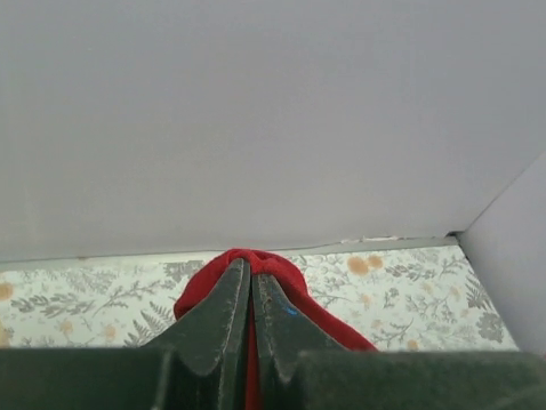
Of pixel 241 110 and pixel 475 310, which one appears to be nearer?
pixel 241 110

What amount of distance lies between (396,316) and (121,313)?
451mm

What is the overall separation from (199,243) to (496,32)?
20.40 inches

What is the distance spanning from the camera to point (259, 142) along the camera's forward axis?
0.603m

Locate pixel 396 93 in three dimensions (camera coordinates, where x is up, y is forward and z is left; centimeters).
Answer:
(14.7, 59.8, -16.2)

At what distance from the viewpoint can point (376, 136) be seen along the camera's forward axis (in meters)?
0.656

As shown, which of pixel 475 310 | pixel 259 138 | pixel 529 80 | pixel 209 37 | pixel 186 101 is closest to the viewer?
pixel 209 37

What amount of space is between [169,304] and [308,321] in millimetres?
603

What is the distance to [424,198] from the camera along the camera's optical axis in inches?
32.28

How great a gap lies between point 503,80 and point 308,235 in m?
0.387

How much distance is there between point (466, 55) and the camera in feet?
1.898

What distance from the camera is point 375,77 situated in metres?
0.567

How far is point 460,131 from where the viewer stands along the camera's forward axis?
2.290 ft

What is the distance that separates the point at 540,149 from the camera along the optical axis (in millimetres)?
791

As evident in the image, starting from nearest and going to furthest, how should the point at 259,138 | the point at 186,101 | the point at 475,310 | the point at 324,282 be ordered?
the point at 186,101 < the point at 259,138 < the point at 324,282 < the point at 475,310

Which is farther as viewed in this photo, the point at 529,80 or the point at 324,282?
the point at 324,282

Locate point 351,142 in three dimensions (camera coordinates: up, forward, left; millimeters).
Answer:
(90, 651, -112)

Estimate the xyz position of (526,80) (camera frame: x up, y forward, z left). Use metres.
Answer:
(0.175, 0.643, -0.355)

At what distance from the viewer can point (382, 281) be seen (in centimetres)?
80.6

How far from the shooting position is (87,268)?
65.9cm

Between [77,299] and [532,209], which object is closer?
[77,299]

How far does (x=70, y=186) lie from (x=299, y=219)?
0.370 metres

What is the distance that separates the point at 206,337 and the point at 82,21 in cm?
42.3
